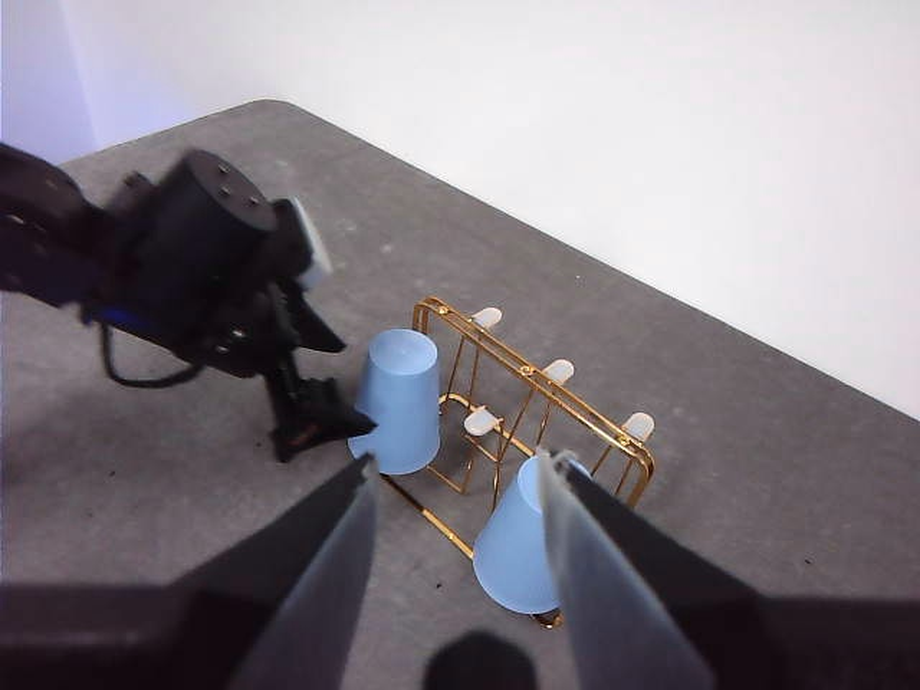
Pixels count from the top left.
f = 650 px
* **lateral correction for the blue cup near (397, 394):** left
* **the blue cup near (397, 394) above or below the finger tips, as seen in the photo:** above
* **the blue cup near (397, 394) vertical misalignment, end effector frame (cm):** down 14.9
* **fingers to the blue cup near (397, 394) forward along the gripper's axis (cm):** 35.3
